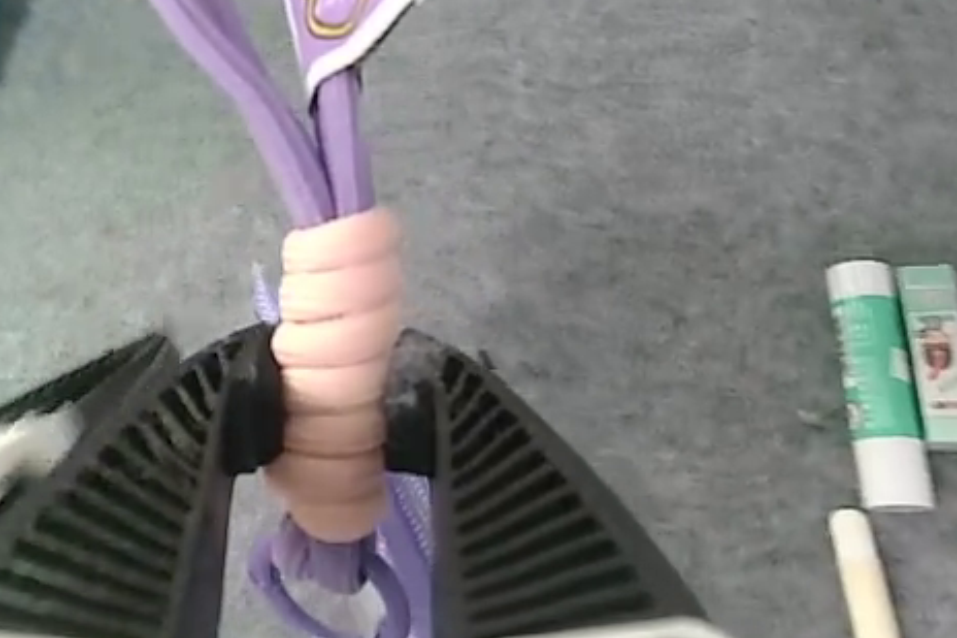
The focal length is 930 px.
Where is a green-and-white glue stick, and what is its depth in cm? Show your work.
Position in the image: (879, 395)
Edge pixels: (856, 260), (900, 510)
Size in the image = √((900 - 856)² + (510 - 260)²) = 254 px
Real size ≈ 7.9 cm
Distance = focal length · real size / size in the image = 930 · 7.9 / 254 = 28.9 cm
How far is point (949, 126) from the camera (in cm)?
33.0
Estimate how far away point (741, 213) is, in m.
0.349
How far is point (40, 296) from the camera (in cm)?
44.4
